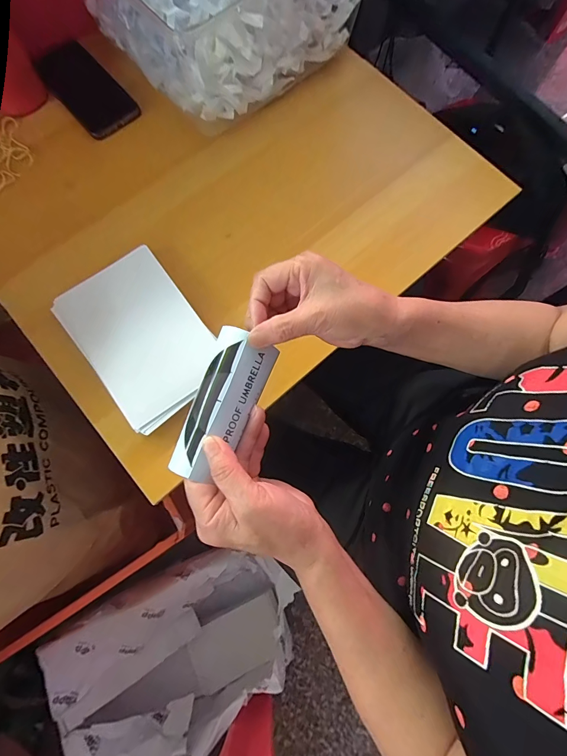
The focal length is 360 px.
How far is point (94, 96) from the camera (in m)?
0.477
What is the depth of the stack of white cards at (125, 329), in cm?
39.0
